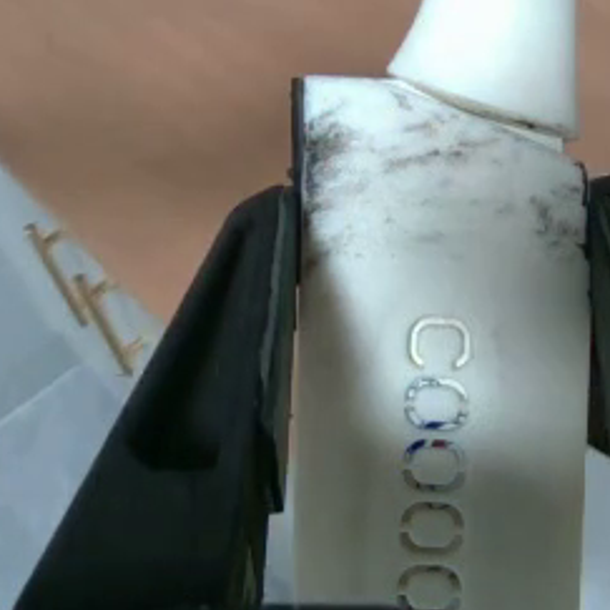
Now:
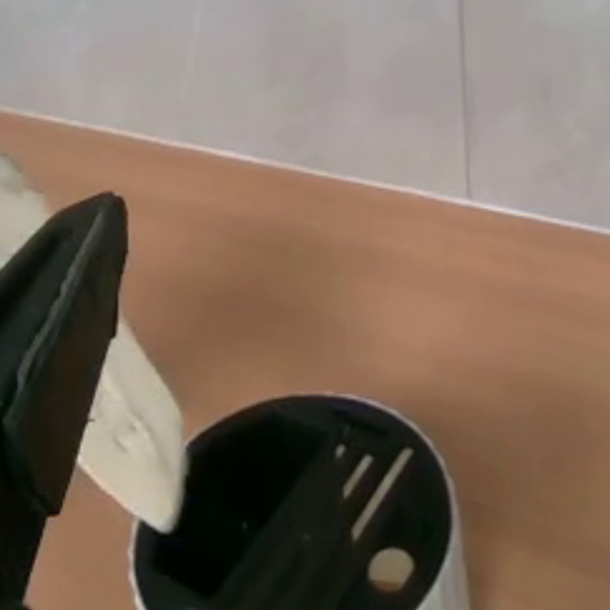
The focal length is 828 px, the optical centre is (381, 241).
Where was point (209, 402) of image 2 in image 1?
hidden
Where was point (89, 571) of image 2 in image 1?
hidden
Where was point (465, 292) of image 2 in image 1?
out of view
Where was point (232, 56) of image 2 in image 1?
out of view
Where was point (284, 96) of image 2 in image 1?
out of view
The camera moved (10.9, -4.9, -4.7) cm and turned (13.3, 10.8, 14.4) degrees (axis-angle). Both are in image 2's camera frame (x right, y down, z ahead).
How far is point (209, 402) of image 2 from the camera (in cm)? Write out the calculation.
Same point in image 1: hidden, so can't triangulate
Estimated depth ≈ 70.3 cm
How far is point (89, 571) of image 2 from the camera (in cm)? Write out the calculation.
Same point in image 1: hidden, so can't triangulate
Estimated depth ≈ 57.4 cm
